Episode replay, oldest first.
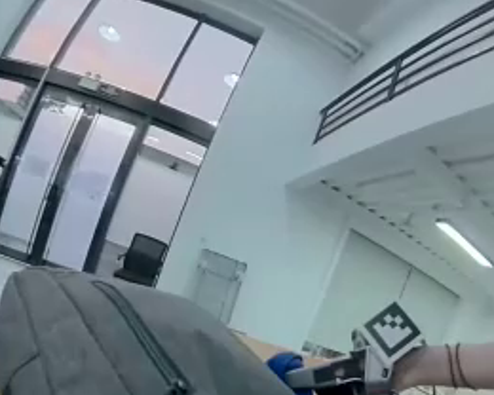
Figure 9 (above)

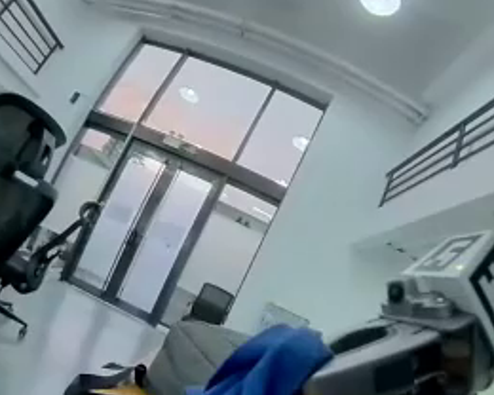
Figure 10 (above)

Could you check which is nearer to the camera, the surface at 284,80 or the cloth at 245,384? the cloth at 245,384
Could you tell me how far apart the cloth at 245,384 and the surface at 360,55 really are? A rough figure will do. 5.1 m
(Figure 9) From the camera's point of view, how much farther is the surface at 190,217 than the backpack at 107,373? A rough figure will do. 3.7 m
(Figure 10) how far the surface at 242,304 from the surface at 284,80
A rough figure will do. 3.7 m
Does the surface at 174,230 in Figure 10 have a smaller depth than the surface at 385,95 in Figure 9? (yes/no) no
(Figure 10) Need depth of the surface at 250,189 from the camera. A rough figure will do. 4.5 m
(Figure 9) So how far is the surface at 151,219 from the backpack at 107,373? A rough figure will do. 4.0 m
